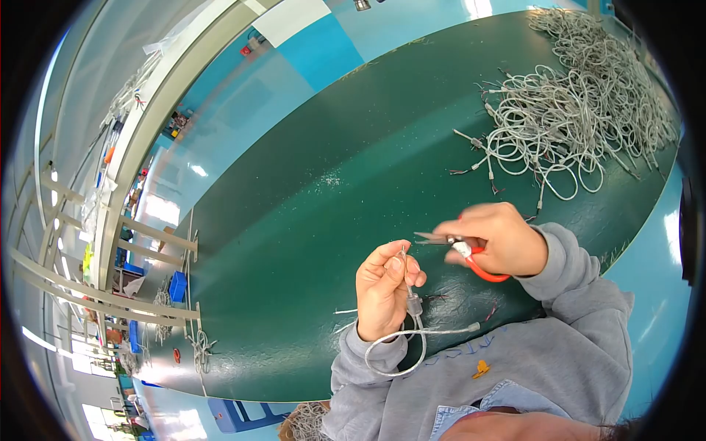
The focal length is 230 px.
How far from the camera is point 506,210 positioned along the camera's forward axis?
18.9 cm

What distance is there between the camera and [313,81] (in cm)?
164.6

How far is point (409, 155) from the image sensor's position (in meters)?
0.511

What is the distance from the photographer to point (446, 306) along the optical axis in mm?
374

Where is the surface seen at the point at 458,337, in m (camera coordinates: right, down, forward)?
(0.191, 0.199, 0.347)

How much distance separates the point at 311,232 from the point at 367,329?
1.188 feet

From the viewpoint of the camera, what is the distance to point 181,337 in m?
0.777

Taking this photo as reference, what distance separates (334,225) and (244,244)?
0.355m

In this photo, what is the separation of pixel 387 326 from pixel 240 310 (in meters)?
0.555

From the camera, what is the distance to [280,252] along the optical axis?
1.962ft

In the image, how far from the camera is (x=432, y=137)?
1.626 feet

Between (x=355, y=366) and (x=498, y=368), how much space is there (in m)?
0.189

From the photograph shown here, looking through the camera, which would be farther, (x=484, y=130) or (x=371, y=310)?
(x=484, y=130)

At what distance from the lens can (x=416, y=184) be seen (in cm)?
47.9

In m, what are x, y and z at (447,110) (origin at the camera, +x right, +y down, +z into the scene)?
(0.245, -0.312, 0.499)

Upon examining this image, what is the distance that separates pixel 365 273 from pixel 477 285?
0.236 m

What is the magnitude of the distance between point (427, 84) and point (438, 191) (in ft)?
1.228

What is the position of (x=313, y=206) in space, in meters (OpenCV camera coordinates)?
(-0.107, -0.059, 0.594)

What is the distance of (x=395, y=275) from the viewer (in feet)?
0.788
